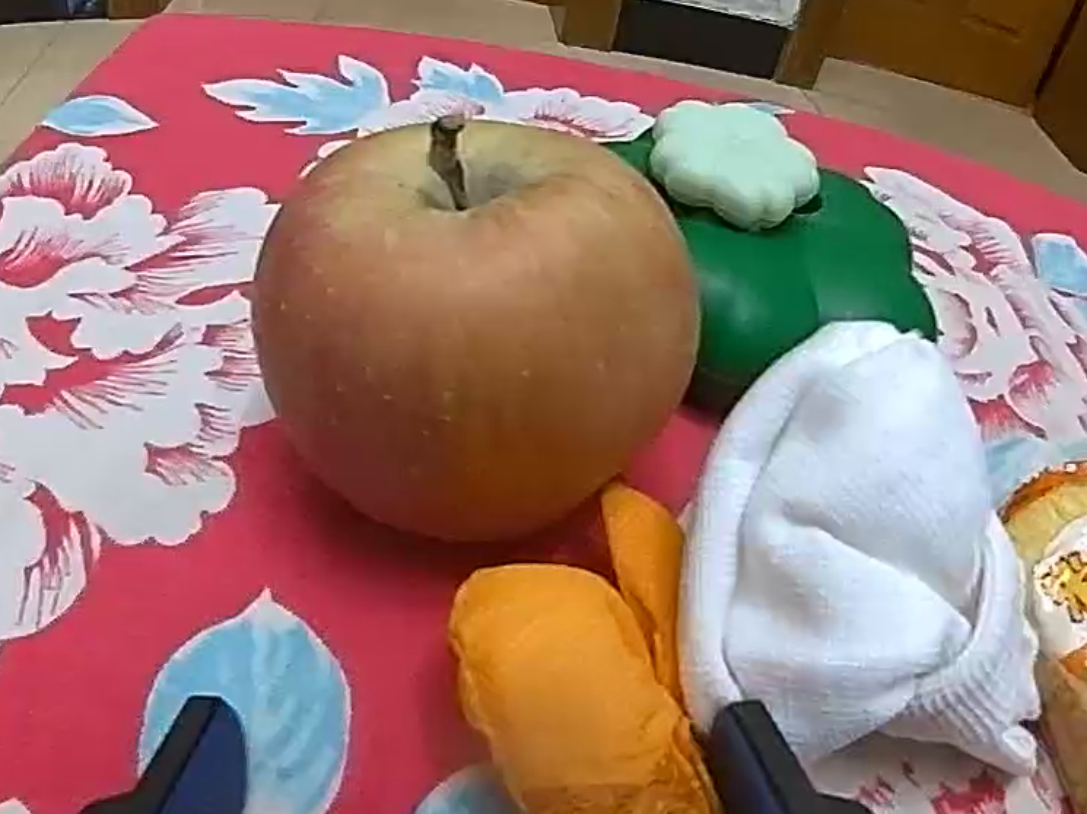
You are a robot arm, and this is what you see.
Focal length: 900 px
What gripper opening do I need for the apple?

~64 millimeters

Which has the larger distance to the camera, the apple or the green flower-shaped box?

the green flower-shaped box

